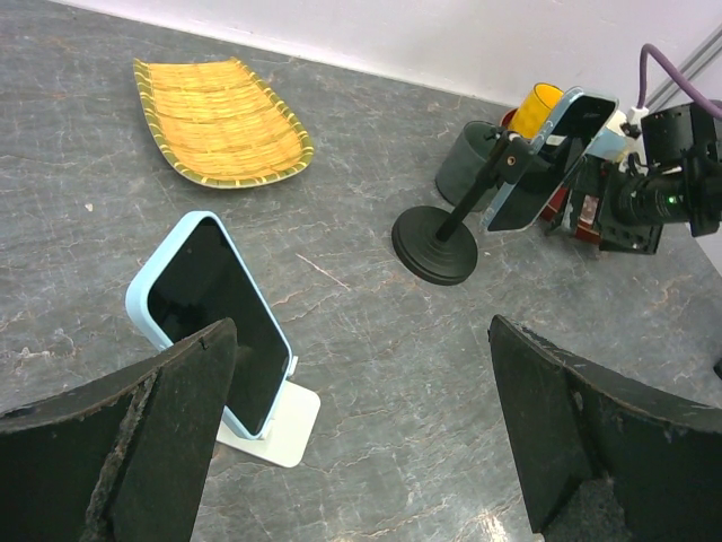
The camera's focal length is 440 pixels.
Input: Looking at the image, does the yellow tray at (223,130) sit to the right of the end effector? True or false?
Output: false
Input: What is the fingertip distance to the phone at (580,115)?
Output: approx. 31.6 cm
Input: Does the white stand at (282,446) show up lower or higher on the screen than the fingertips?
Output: lower
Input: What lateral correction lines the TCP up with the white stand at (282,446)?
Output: left by 6.6 cm
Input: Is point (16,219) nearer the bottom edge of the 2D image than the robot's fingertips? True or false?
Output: false
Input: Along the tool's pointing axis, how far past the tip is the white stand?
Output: approx. 3.7 cm
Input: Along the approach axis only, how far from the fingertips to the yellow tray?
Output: approx. 38.1 cm
